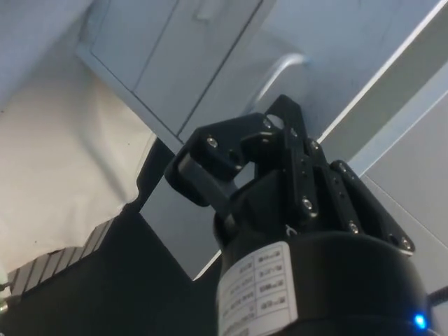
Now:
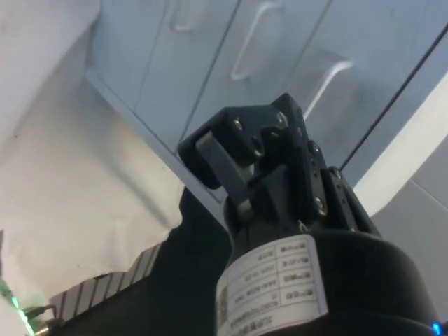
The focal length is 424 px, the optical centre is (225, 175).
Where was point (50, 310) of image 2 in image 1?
[8, 287]
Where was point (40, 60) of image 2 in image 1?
[38, 34]
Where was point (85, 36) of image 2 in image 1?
[83, 11]
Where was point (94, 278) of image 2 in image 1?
[48, 254]
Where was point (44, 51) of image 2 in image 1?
[43, 25]
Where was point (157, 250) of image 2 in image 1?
[109, 225]
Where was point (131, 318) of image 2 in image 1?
[82, 292]
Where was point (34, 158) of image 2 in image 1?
[14, 133]
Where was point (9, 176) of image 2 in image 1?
out of view
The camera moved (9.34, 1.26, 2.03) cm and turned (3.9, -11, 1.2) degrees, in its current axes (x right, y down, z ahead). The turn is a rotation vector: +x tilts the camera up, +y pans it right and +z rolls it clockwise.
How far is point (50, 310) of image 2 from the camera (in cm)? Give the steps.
Same point in image 1: (8, 287)
Lens distortion: small
Corrected for the turn = (8, 287) rotated by (-3.9, 11, -1.2) degrees = (102, 312)
Disparity in x = 102 - 50 = 52 px
Pixels from centre = 102 - 225 = -123 px
Depth = (focal length × move right - pixels from centre × move ahead) / disparity = (424 × 9.34 - (-123) × 2.03) / 52 = (3960.16 - (-249.69)) / 52 = 4209.85 / 52 = 81.0 cm
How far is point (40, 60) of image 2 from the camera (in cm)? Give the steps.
Same point in image 1: (38, 34)
Lens distortion: small
Corrected for the turn = (38, 34) rotated by (-3.9, 11, -1.2) degrees = (129, 76)
Disparity in x = 129 - 40 = 89 px
Pixels from centre = 129 - 225 = -96 px
Depth = (focal length × move right - pixels from centre × move ahead) / disparity = (424 × 9.34 - (-96) × 2.03) / 89 = (3960.16 - (-194.88)) / 89 = 4155.04 / 89 = 46.7 cm
